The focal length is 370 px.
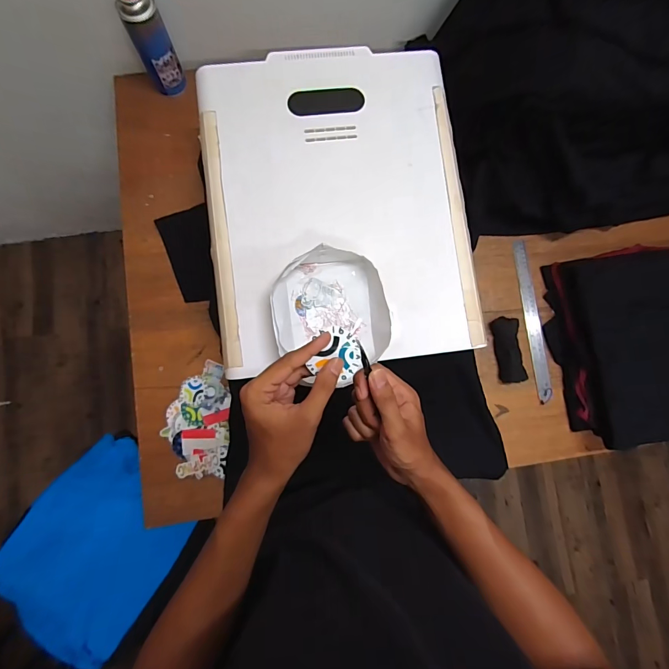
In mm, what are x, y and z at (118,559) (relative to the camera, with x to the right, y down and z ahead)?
(-503, 522, 862)

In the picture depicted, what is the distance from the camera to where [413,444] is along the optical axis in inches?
14.66

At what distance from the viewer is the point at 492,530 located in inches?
15.10

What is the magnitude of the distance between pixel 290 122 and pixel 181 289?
36.2 cm

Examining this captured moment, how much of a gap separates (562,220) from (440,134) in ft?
0.94

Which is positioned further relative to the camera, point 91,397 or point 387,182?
point 91,397

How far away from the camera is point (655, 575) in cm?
146.9

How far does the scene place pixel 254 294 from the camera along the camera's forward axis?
1.835ft

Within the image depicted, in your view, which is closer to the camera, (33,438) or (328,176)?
(328,176)

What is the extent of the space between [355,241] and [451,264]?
154 mm

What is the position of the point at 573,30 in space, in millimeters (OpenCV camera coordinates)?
(327, -417, 508)

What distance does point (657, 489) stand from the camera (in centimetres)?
148.5

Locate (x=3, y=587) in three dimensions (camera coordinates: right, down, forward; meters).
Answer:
(-0.725, 0.553, 0.812)

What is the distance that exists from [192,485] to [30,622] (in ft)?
1.96

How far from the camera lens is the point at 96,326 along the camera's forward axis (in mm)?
1485

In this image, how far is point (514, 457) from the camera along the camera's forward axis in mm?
722

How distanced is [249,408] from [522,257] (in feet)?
2.20

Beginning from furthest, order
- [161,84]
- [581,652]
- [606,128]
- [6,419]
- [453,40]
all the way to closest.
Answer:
[6,419]
[161,84]
[453,40]
[606,128]
[581,652]

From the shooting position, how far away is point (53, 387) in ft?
4.79

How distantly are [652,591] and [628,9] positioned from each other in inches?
76.42

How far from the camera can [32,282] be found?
1.50 metres

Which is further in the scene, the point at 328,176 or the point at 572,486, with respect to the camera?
the point at 572,486

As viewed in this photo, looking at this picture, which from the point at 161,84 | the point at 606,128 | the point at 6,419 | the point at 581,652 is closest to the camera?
the point at 581,652
